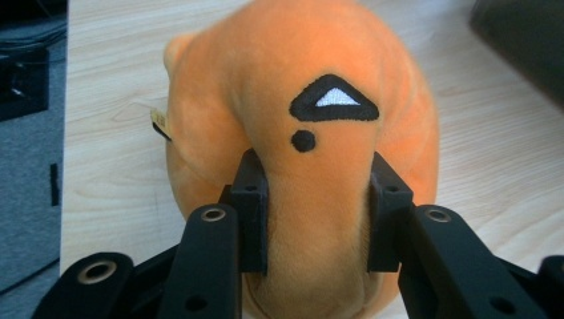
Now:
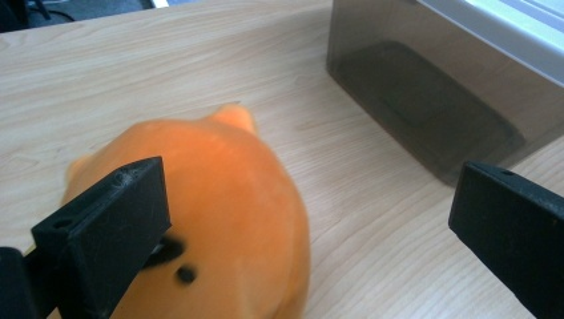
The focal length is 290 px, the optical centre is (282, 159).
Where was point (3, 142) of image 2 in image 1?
[121, 86]
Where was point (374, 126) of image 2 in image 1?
[537, 99]
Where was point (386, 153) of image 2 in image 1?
[557, 133]
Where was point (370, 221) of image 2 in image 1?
[545, 215]
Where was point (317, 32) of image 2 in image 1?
out of view
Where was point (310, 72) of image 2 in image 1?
[447, 28]
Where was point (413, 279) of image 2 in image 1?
out of view
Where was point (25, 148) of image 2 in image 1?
[142, 93]
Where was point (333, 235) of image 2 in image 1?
[497, 227]
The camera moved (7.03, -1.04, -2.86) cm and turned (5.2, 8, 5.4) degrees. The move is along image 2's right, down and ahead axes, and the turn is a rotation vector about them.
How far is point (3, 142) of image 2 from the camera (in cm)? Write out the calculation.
Match in image 1: (121, 86)
Lens distortion: small
Without the rotation = (121, 86) rotated by (-5.2, -8, -5.4) degrees = (61, 126)
Parallax in x = 61 − 3 = 58 px
Pixels from centre = 61 − 282 = -221 px
Depth = (focal length × move right − pixels from centre × move ahead) / parallax = (290 × 7.03 − (-221) × (-2.86)) / 58 = (2038.7 − 632.06) / 58 = 1406.64 / 58 = 24.3 cm
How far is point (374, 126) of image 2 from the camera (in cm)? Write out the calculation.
Match in image 1: (537, 99)
Lens distortion: small
Without the rotation = (537, 99) rotated by (-5.2, -8, -5.4) degrees = (465, 111)
Parallax in x = 465 − 374 = 91 px
Pixels from centre = 465 − 282 = 183 px
Depth = (focal length × move right − pixels from centre × move ahead) / parallax = (290 × 7.03 − 183 × (-2.86)) / 91 = (2038.7 − (-523.38)) / 91 = 2562.08 / 91 = 28.2 cm
